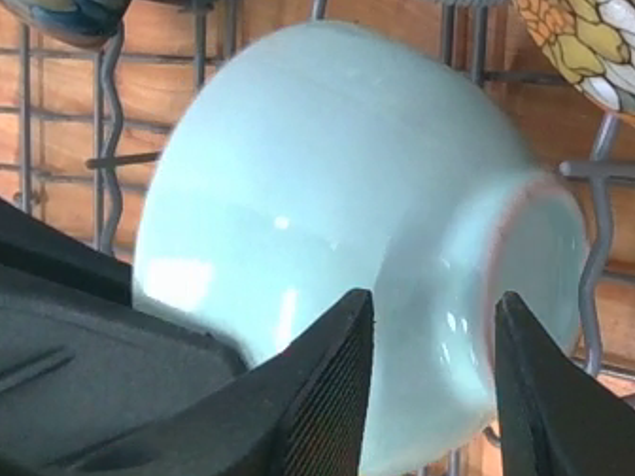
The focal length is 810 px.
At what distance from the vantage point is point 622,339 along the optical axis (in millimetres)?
238

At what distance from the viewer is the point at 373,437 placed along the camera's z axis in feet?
0.533

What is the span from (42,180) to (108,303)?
0.918 feet

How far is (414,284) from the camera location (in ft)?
0.527

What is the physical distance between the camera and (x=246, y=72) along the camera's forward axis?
177 millimetres

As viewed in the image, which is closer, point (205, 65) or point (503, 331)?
point (503, 331)

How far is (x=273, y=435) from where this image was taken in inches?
3.32

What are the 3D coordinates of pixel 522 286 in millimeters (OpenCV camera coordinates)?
(42, 10, 162)

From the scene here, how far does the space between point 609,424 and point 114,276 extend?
0.399 feet

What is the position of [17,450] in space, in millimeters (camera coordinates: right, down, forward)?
(-59, 43, 179)

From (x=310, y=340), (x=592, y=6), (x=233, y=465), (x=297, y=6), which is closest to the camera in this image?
(x=233, y=465)

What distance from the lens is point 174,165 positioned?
0.171 meters

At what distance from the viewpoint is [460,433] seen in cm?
17.0

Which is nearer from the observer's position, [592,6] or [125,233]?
[592,6]

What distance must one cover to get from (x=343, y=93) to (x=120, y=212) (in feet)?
0.794

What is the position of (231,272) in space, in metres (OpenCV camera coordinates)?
(-0.016, 0.007, 0.164)

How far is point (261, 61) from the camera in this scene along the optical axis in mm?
178

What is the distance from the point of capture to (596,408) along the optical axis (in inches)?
3.43

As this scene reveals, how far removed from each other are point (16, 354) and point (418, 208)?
84mm

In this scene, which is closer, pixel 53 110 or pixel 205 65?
pixel 205 65

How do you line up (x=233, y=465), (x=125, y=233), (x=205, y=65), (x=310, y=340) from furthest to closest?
(x=125, y=233) > (x=205, y=65) > (x=310, y=340) > (x=233, y=465)

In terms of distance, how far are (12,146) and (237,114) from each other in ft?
1.023

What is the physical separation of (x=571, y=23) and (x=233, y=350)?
0.299 ft
